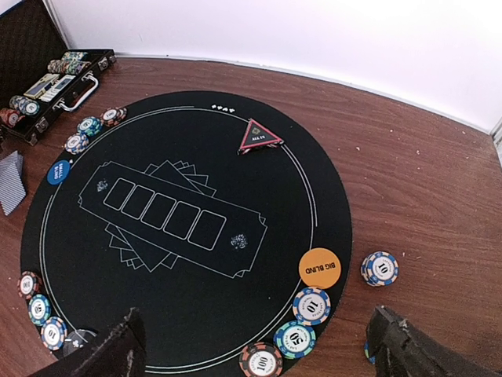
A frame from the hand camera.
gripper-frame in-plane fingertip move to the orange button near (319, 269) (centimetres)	right: 7, then down: 11
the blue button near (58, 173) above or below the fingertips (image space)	above
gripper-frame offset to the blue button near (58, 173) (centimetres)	left: 33, then down: 4, then forward: 27
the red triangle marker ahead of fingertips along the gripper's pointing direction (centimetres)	31
